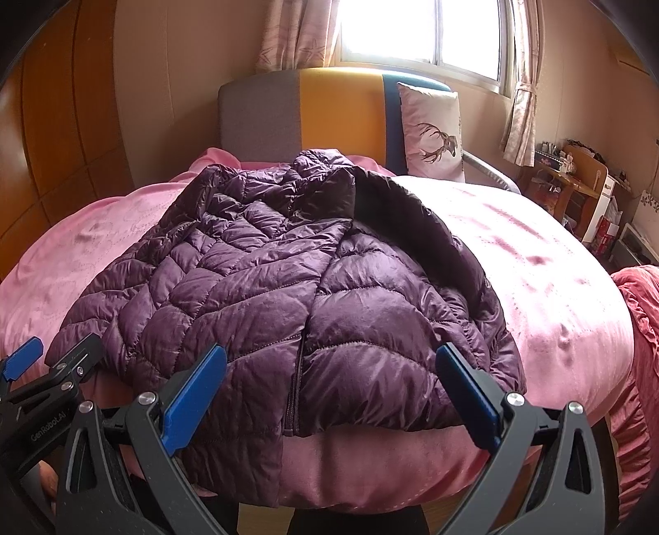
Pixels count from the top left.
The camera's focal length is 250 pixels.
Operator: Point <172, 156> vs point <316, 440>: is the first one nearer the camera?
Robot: No
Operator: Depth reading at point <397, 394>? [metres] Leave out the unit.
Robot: 0.145
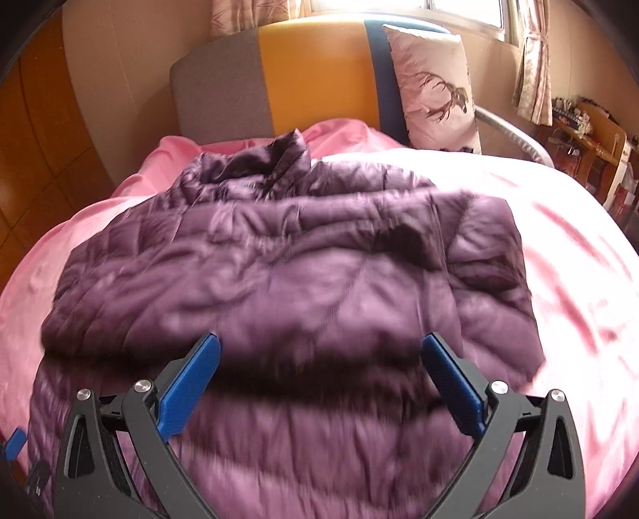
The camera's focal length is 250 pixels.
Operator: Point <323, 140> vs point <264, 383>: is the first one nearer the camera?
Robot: No
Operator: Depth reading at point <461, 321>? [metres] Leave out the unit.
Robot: 0.125
